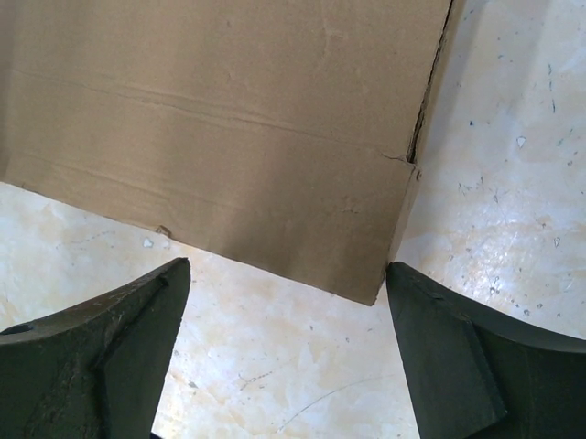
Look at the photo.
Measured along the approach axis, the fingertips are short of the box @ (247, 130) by 51 mm.
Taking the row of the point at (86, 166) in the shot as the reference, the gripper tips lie below it.
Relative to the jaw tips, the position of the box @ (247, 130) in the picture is higher.
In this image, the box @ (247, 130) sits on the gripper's left.
